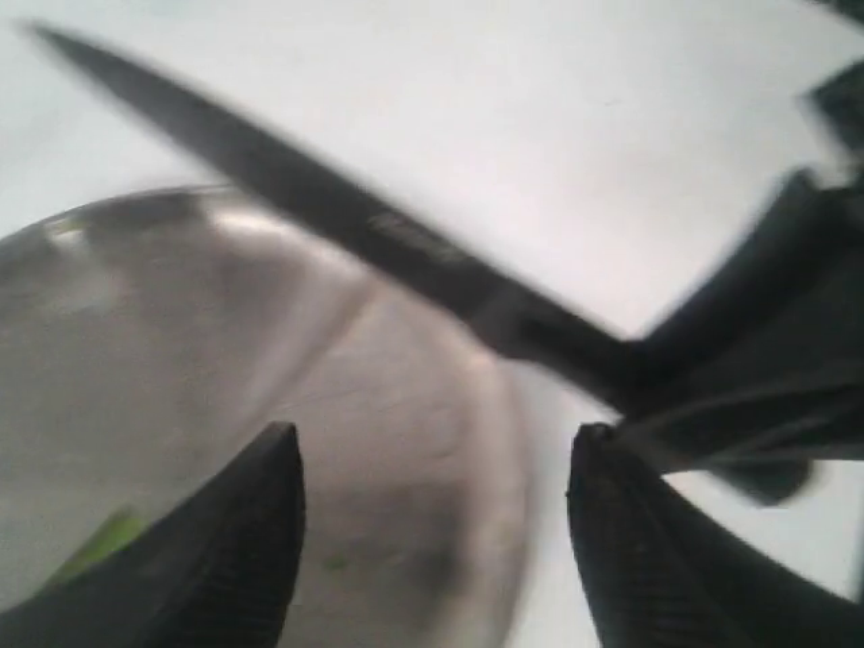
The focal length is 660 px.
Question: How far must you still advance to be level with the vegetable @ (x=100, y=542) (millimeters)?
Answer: 87 mm

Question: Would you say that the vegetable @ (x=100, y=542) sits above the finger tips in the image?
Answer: No

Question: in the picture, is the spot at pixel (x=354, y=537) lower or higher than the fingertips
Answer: Lower

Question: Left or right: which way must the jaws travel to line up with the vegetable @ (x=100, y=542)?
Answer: Left

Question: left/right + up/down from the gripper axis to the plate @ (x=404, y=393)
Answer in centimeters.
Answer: Left by 1.3 cm, down by 6.9 cm

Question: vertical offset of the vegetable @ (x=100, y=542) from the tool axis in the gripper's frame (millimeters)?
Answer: Down by 90 mm

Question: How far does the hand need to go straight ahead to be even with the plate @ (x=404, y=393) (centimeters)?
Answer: 15.2 cm

